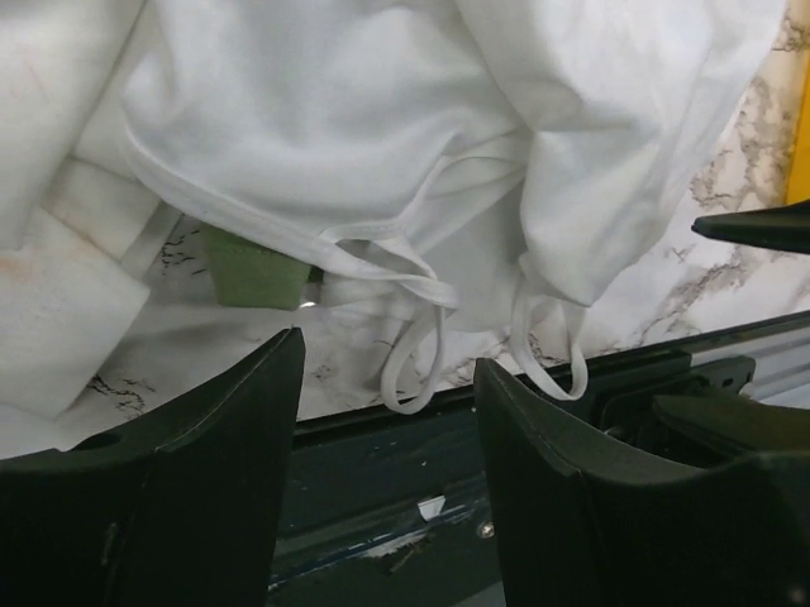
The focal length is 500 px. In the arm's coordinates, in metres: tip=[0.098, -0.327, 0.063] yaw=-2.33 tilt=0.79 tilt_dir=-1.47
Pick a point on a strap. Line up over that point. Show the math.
Strap: pixel (437, 297)
Spot straight below the gripper: (317, 325)
Error right in the picture ~ 0.032 m
Error up in the picture ~ 0.015 m
Picture right, in the arm's axes = (cos(yaw), sin(yaw)) = (cos(-2.33), sin(-2.33)) = (-0.688, -0.725)
Picture up, in the arm's axes = (-sin(yaw), cos(yaw)) = (0.725, -0.688)
Move = error right * picture right + error up * picture up = 0.032 * (-0.688, -0.725) + 0.015 * (0.725, -0.688) = (-0.011, -0.034) m
New position = tip + move = (0.098, -0.327) + (-0.011, -0.034) = (0.087, -0.361) m
Distance to move = sqrt((-0.011)**2 + (-0.034)**2) = 0.036 m
Lined up before the move (within 0.02 m)? 0.036 >= 0.02, so no
